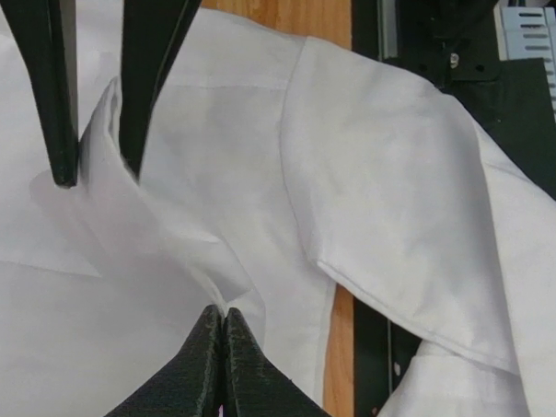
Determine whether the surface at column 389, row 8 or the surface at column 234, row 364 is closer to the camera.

surface at column 234, row 364

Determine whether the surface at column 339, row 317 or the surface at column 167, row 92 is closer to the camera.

surface at column 339, row 317

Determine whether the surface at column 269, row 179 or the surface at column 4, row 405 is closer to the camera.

surface at column 4, row 405

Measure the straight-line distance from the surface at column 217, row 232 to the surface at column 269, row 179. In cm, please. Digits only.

5.3

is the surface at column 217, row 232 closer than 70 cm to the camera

Yes.

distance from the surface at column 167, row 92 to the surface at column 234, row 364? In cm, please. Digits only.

37.3

